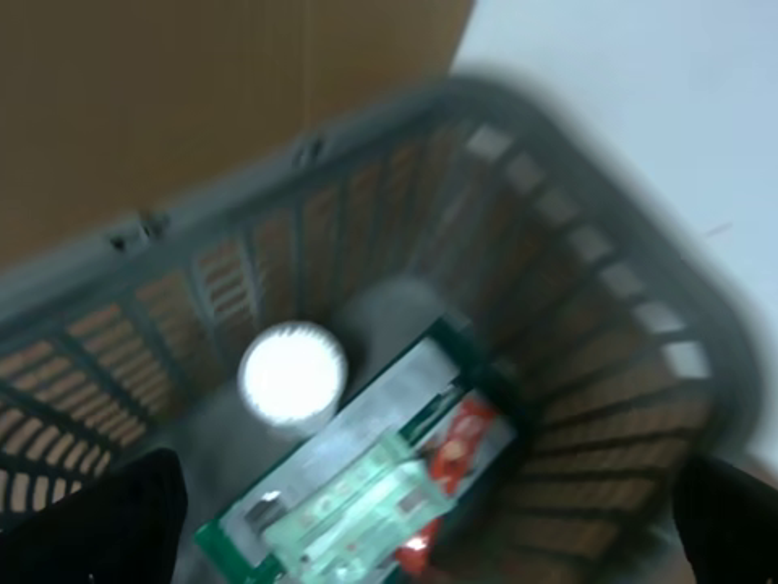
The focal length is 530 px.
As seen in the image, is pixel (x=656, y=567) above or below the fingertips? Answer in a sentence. In the image, pixel (x=656, y=567) is below the fingertips.
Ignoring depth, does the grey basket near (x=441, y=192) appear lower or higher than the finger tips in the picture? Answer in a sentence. The grey basket near (x=441, y=192) is higher in the picture.
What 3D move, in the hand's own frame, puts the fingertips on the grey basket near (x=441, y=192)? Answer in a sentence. Measured from the fingertips in the tool frame, the grey basket near (x=441, y=192) lies 1.4 cm right, 5.4 cm down and 39.2 cm forward.
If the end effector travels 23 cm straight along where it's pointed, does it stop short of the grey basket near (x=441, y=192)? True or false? True
